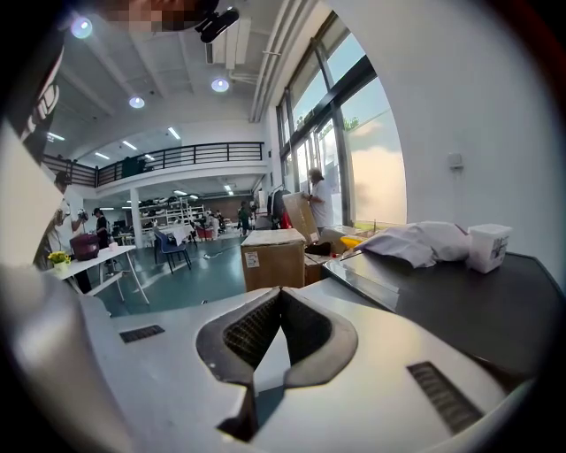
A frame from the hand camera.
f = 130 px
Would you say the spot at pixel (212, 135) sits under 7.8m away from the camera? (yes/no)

Yes

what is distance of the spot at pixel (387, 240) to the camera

0.312m

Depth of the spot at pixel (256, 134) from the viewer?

4.714m

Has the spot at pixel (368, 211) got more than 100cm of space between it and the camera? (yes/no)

Yes

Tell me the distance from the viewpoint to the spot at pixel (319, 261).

1.153m

